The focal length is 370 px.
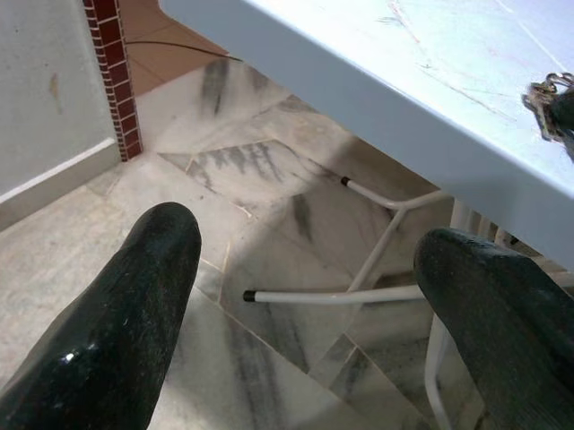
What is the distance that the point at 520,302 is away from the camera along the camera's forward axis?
6.4cm

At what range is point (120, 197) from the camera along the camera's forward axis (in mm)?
930

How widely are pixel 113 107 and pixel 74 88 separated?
93 mm

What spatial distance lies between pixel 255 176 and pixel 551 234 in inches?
35.51

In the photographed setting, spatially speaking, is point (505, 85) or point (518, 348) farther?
point (505, 85)

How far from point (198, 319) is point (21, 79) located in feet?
1.938

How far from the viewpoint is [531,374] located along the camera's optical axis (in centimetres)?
6.0

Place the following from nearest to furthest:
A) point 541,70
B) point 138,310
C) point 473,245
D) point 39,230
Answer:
point 138,310 → point 473,245 → point 541,70 → point 39,230

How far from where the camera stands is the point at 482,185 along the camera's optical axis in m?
0.197

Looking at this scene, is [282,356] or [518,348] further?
[282,356]

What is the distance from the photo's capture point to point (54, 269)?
2.640 feet

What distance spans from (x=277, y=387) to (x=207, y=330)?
197 millimetres

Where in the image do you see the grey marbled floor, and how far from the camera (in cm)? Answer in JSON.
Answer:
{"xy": [261, 225], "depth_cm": 96.8}

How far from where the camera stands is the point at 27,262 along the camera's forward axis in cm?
80.2

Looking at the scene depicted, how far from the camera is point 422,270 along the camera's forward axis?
0.100m

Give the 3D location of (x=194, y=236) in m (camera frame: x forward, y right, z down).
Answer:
(0.095, -0.025, 0.006)

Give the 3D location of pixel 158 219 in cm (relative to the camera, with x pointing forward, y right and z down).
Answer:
(8.9, -3.2, 0.2)

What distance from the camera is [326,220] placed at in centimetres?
101.9
